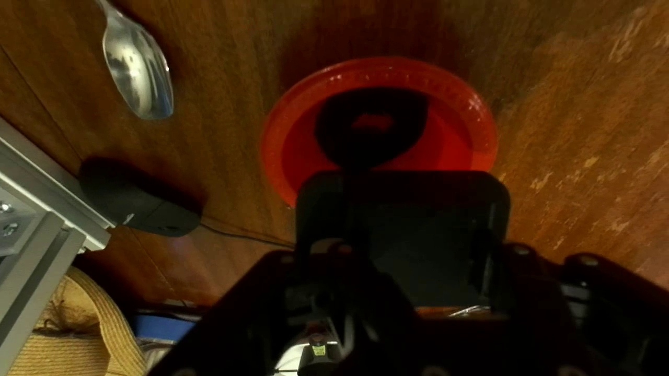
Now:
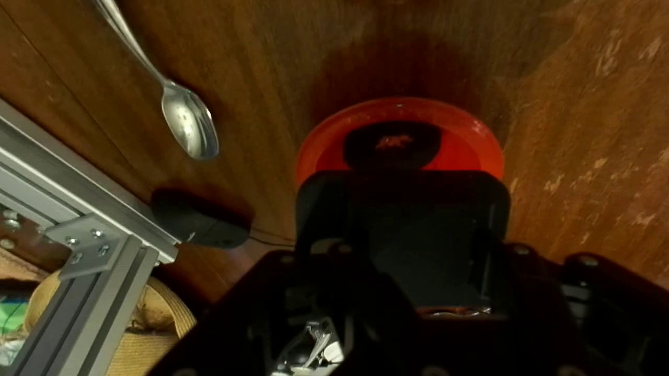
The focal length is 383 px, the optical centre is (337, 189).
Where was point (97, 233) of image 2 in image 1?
[3, 206]
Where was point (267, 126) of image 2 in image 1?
[236, 86]
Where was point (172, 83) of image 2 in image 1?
[119, 15]
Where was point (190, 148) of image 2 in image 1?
[136, 101]
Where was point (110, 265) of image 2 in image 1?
[17, 247]
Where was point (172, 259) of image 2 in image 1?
[103, 246]
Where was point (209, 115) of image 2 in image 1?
[164, 62]
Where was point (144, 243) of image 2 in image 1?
[67, 224]
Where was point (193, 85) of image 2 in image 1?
[146, 22]
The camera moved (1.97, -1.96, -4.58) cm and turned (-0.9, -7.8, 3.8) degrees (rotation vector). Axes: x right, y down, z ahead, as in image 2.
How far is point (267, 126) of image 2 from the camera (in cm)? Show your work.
Match in image 1: (236, 86)
Lens distortion: small
Without the rotation = (236, 86) rotated by (0.9, 7.8, -3.8) degrees = (283, 87)
Parallax in y = 87 - 126 = -39 px
Pixels from centre = 87 - 189 = -102 px
Depth = (focal length · move down - pixels from centre · move ahead) / parallax = (383 · (-1.96) - (-102) · (-4.58)) / (-39) = (-750.68 - 467.16) / (-39) = -1217.84 / (-39) = 31.2 cm
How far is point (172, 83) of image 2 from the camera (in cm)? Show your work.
Match in image 1: (119, 15)
Lens distortion: small
Without the rotation = (119, 15) rotated by (0.9, 7.8, -3.8) degrees = (172, 32)
Parallax in y = 32 - 83 = -51 px
Pixels from centre = 32 - 189 = -157 px
Depth = (focal length · move down - pixels from centre · move ahead) / parallax = (383 · (-1.96) - (-157) · (-4.58)) / (-51) = (-750.68 - 719.06) / (-51) = -1469.74 / (-51) = 28.8 cm
